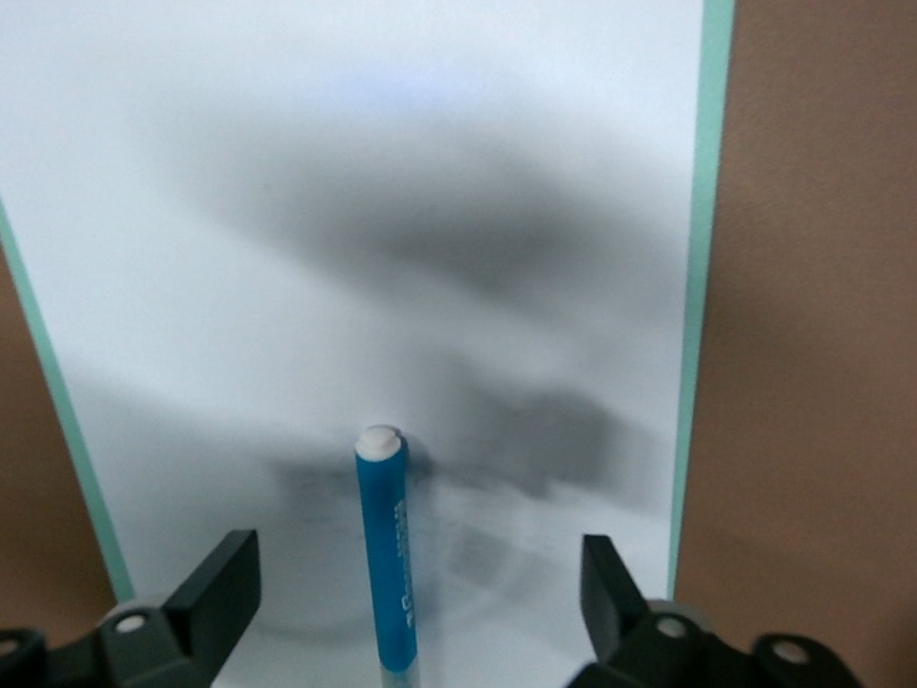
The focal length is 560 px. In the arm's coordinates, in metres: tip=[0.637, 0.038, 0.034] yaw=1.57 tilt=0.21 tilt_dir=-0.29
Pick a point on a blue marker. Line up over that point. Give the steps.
Blue marker: pixel (380, 445)
Going straight down, the gripper lands at: (436, 485)
Error right in the image ≈ -0.017 m
Error up in the image ≈ 0.019 m
Image right, in the arm's axes = (cos(yaw), sin(yaw)) = (cos(1.57), sin(1.57)) = (0.001, 1.000)
Image up, in the arm's axes = (-sin(yaw), cos(yaw)) = (-1.000, 0.001)
Move = error right * image right + error up * image up = -0.017 * (0.001, 1.000) + 0.019 * (-1.000, 0.001) = (-0.019, -0.017) m
New position = tip + move = (0.637, 0.038) + (-0.019, -0.017) = (0.618, 0.021) m
Length of the move = sqrt((-0.019)^2 + (-0.017)^2) = 0.025 m
Already lined up (within 0.02 m)? 0.025 >= 0.02, so no
